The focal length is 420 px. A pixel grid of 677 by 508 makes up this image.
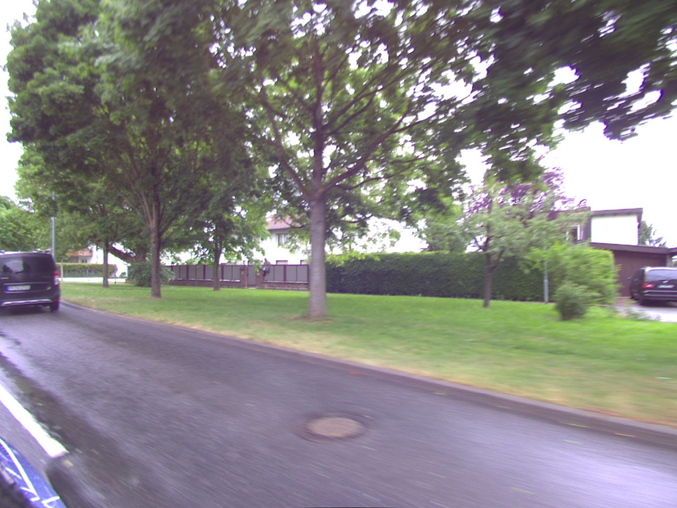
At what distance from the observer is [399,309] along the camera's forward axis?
44.9 ft

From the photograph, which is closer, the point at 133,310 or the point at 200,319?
the point at 200,319

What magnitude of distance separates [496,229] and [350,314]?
6752 mm

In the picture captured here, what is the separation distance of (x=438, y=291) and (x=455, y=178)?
1344 cm

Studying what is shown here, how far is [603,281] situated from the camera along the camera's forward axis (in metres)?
12.2

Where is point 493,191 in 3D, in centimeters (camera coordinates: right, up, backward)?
(587, 231, -1579)

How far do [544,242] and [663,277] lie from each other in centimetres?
733

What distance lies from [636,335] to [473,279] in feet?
46.5

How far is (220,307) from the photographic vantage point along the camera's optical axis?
13.6 meters

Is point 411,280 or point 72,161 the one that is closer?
point 72,161

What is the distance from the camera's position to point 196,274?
37.7 m

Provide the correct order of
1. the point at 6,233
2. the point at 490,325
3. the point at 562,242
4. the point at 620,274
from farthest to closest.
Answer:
the point at 6,233, the point at 562,242, the point at 620,274, the point at 490,325

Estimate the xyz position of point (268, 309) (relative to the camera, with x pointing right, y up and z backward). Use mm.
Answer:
(-2122, -1639, -12862)

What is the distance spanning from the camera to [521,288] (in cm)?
2103

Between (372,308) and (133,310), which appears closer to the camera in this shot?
(133,310)

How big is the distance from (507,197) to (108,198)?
2049cm

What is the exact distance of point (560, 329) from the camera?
9.38m

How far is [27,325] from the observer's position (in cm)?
1016

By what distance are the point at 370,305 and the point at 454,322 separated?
519cm

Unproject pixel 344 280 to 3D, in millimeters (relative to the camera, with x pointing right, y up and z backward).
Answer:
(410, -1621, -27237)

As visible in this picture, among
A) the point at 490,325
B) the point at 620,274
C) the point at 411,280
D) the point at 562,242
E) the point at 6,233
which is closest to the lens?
the point at 490,325

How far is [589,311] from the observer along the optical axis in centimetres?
1179

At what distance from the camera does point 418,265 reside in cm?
2442
